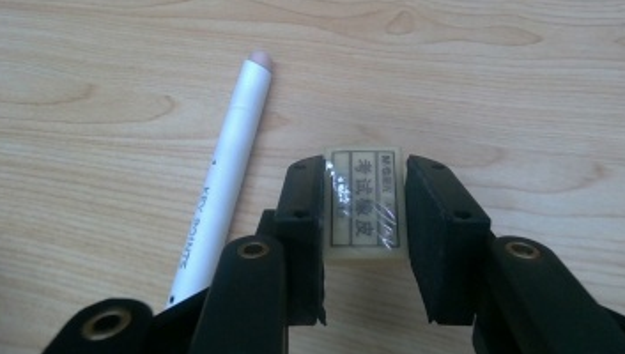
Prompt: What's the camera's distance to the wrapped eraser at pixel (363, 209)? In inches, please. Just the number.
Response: 4.1

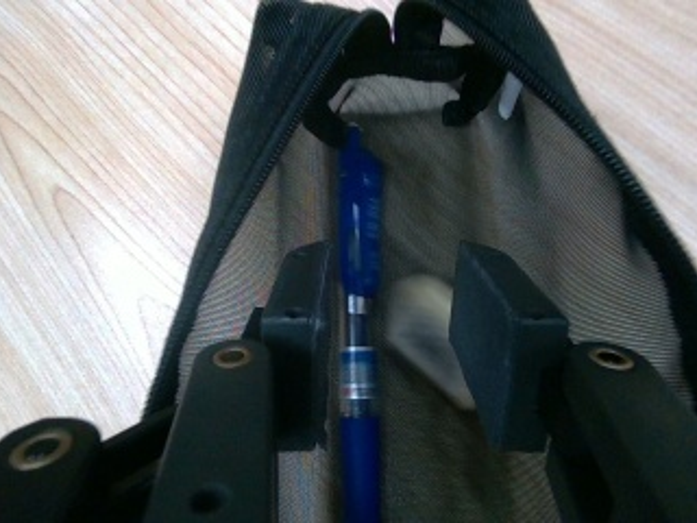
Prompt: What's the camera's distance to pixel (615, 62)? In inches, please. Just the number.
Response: 6.4

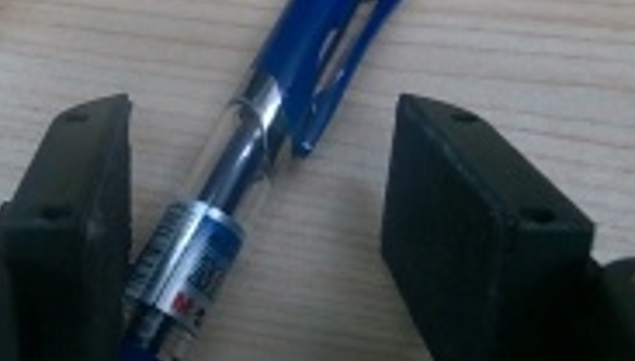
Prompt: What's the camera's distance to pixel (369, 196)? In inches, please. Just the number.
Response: 4.6

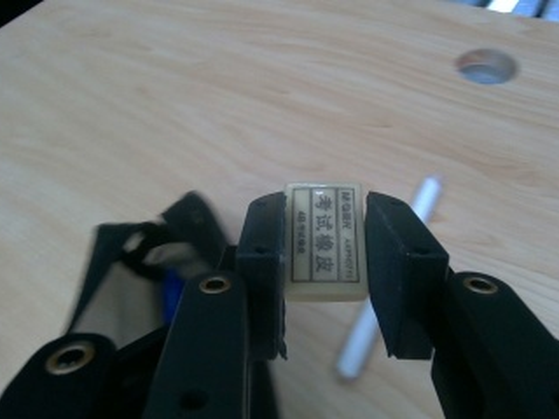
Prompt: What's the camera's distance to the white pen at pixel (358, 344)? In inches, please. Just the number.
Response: 8.0

